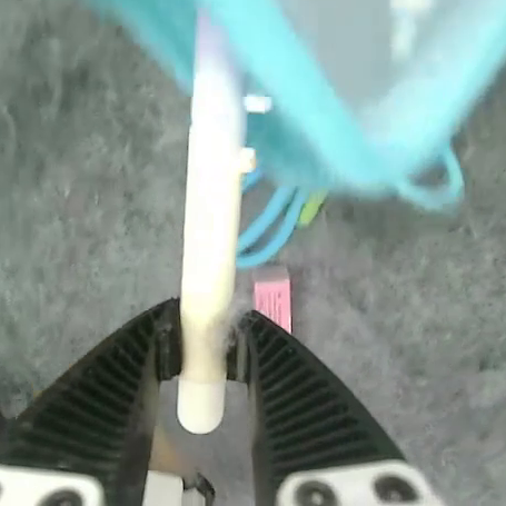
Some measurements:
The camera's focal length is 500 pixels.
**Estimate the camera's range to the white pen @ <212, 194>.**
Depth: 111 millimeters.

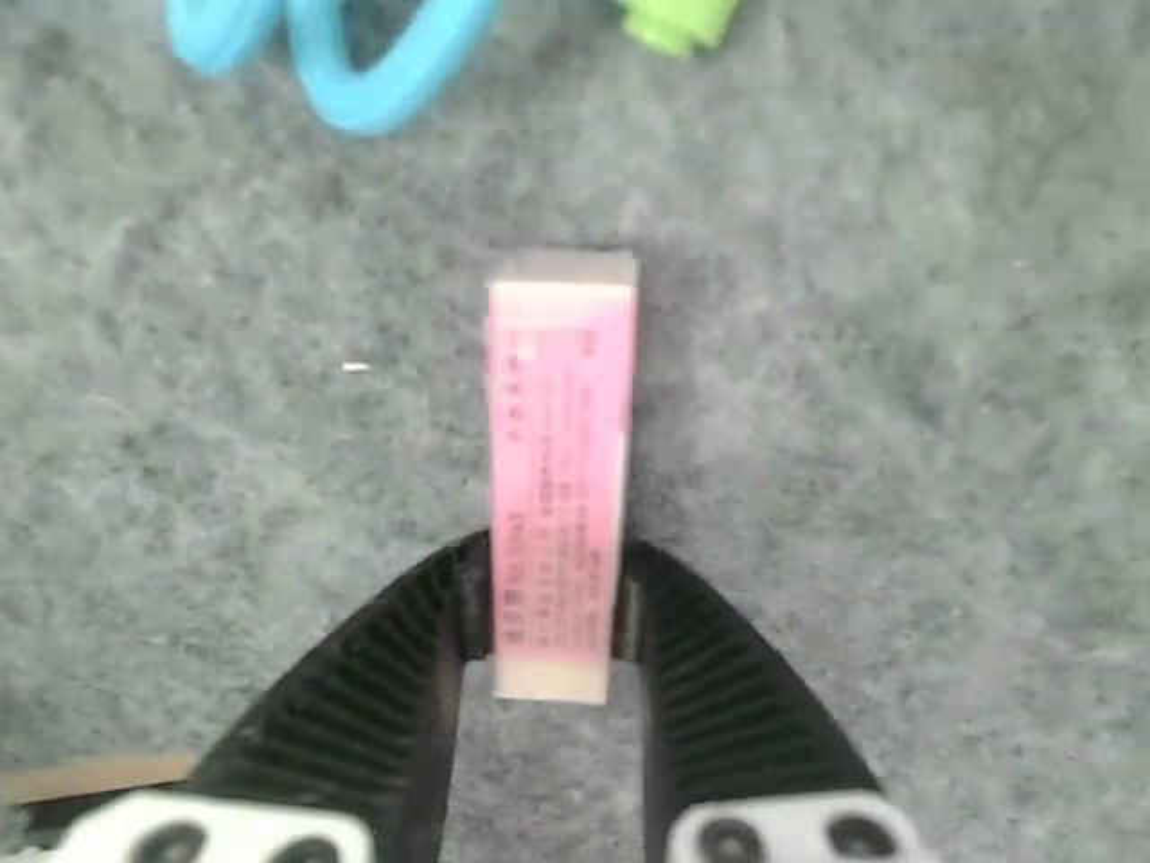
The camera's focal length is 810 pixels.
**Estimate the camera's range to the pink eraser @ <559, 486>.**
Depth: 102 millimeters.

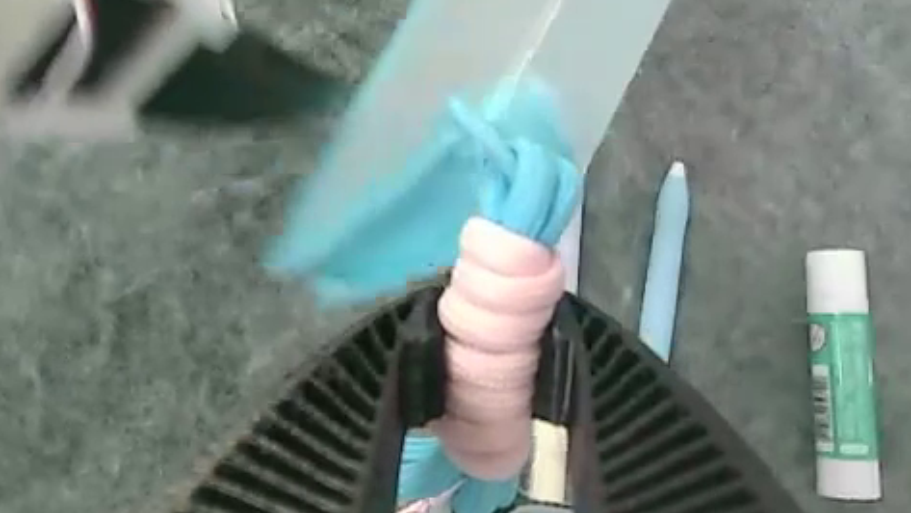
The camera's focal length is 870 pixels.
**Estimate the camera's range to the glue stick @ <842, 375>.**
Depth: 288 millimeters.

